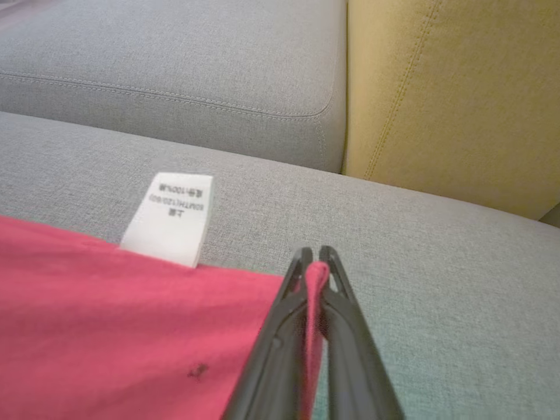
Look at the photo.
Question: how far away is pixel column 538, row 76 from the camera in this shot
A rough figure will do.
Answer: 247 mm

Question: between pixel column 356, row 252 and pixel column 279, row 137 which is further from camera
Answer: pixel column 279, row 137

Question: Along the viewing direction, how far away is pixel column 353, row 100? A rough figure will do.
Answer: 457 mm

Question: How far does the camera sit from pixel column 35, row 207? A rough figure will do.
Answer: 200 mm

